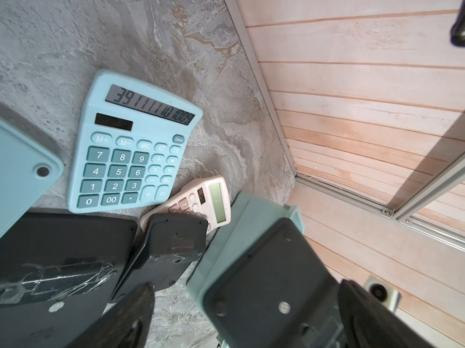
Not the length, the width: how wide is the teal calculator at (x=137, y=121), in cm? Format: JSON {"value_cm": 11.7}
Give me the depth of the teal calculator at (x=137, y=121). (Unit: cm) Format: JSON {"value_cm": 20.5}
